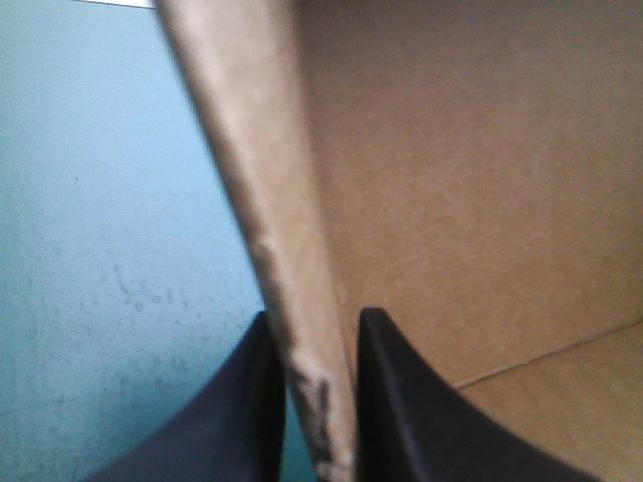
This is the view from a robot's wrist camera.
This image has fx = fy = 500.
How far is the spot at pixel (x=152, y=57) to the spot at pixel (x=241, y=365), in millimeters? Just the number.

391

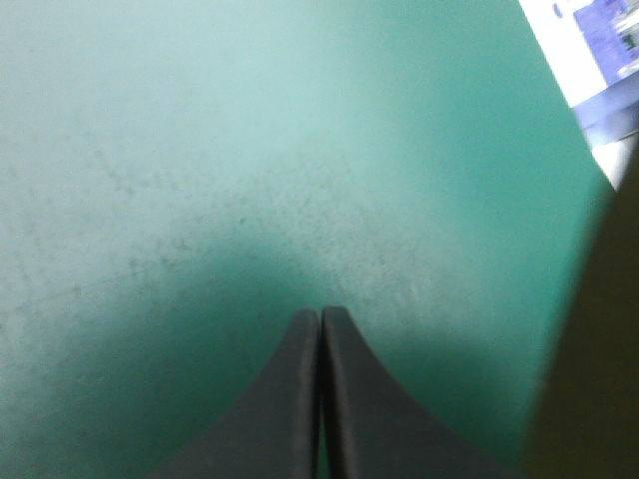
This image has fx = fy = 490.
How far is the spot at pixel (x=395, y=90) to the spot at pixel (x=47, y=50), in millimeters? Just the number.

332

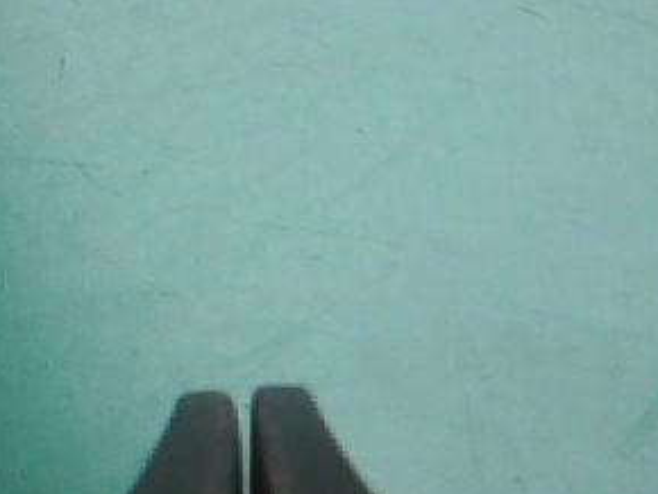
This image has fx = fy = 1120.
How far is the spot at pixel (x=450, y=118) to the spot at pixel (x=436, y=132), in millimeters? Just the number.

5

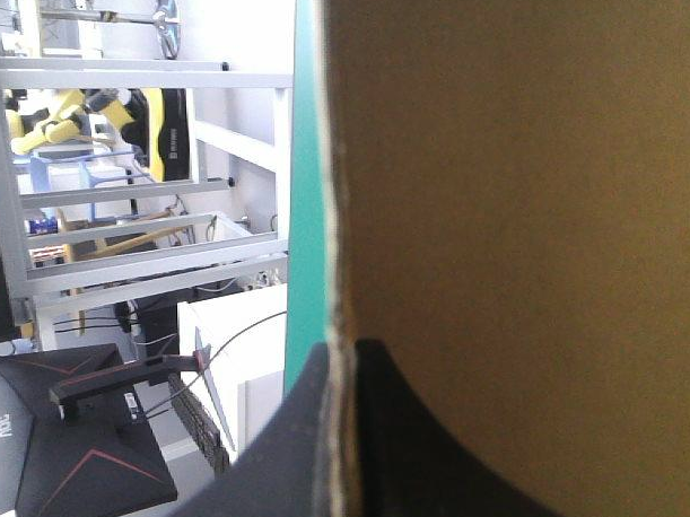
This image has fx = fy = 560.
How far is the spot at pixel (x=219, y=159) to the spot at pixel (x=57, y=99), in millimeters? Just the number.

1553

